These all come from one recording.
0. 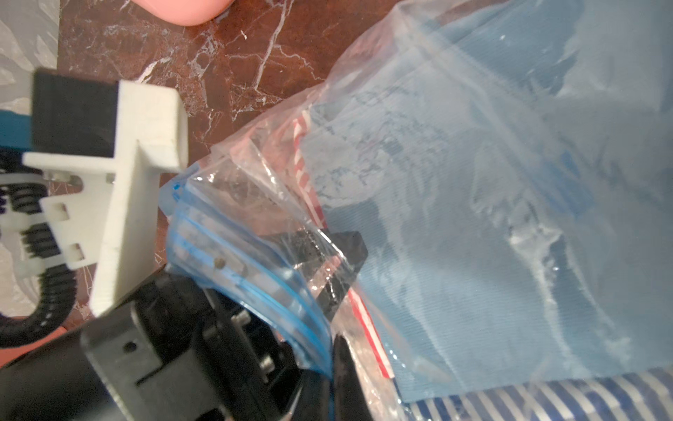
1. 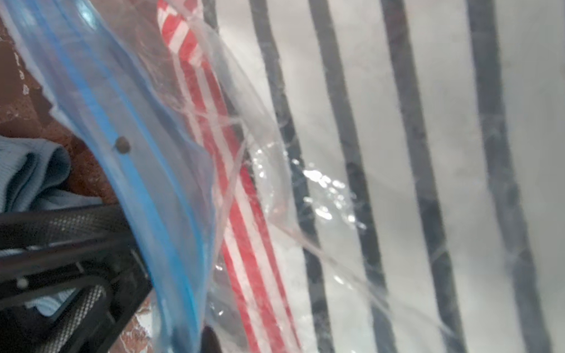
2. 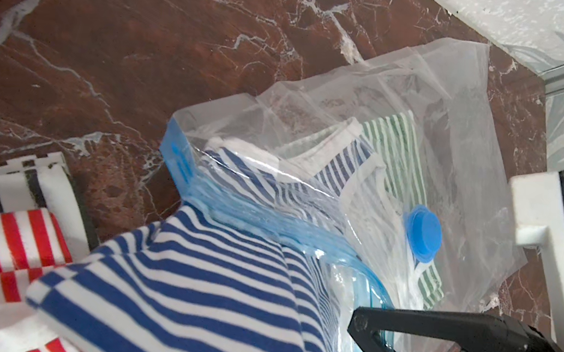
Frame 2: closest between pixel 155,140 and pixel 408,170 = Pixel 155,140.
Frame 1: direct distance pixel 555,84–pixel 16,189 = 8.8 inches.
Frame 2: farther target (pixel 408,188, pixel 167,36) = Pixel 408,188.
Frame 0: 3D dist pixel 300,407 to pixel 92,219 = 4.8 inches.
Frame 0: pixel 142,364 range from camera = 2.9 inches.
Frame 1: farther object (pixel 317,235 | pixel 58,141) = Pixel 58,141.
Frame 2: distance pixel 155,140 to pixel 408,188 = 9.3 inches.
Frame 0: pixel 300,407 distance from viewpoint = 2.4 inches.
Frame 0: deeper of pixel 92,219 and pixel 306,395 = Pixel 92,219.
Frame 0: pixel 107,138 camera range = 3.7 inches.
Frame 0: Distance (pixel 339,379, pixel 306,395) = 0.4 inches.
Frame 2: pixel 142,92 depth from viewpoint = 9.8 inches.
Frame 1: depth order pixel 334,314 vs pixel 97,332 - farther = Pixel 334,314.
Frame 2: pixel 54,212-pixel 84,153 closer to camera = Pixel 54,212.
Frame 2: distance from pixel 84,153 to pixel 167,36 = 3.6 inches.
